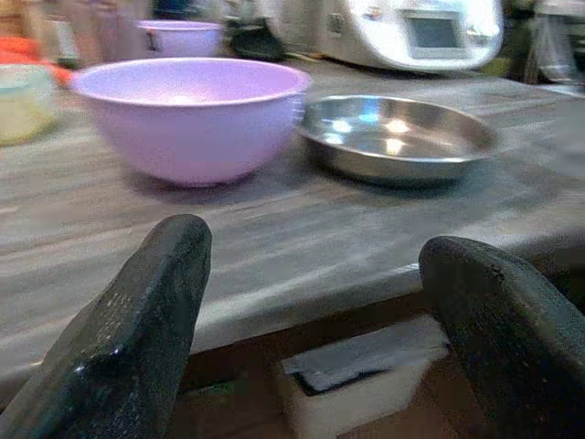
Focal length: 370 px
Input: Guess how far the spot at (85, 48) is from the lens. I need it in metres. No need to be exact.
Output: 0.37 m
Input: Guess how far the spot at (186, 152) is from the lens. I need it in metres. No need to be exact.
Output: 0.20 m
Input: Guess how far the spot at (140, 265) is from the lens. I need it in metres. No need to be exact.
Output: 0.07 m
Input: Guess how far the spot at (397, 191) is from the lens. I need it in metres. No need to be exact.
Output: 0.25 m
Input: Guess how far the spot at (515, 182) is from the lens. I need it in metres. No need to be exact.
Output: 0.27 m
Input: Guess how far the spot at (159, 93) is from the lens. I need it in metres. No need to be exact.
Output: 0.27 m
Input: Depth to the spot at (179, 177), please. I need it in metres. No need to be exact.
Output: 0.22 m
